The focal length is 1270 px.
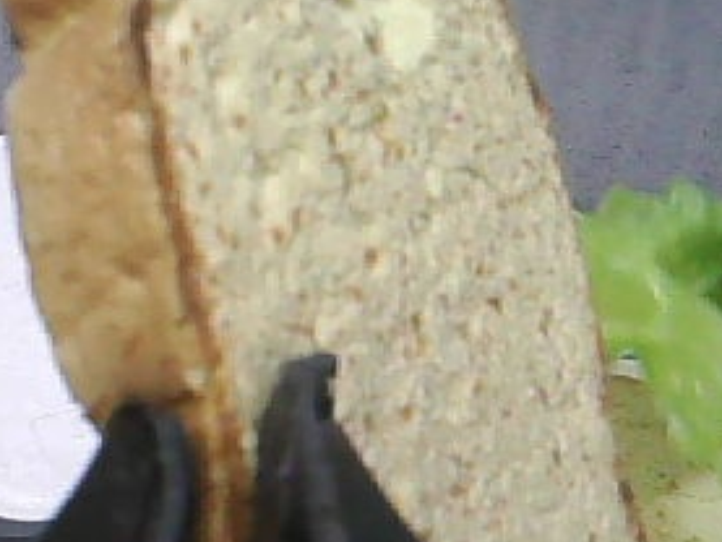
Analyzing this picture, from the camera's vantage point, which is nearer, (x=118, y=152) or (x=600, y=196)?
(x=118, y=152)

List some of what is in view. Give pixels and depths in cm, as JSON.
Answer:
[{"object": "bread", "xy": [319, 222], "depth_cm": 13.3}]

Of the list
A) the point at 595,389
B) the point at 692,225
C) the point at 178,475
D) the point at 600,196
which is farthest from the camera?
the point at 600,196

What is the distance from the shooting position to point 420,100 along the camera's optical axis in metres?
0.16

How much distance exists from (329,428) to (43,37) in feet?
0.15

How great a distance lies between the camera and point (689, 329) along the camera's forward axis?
1.075 ft

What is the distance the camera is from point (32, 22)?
11.9cm

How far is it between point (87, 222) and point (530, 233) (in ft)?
0.28

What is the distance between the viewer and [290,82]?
133 mm

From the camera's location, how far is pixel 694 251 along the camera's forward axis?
36.1cm

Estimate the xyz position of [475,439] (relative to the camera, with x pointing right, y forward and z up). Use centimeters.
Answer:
(1.4, 16.1, -2.1)

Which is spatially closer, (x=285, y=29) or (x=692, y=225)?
(x=285, y=29)

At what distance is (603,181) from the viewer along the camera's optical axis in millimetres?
624

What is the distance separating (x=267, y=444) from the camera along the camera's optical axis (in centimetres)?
11.2

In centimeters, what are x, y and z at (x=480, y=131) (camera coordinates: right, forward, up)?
(1.6, 17.6, 1.9)

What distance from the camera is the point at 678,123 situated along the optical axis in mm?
690

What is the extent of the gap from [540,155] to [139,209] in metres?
0.10
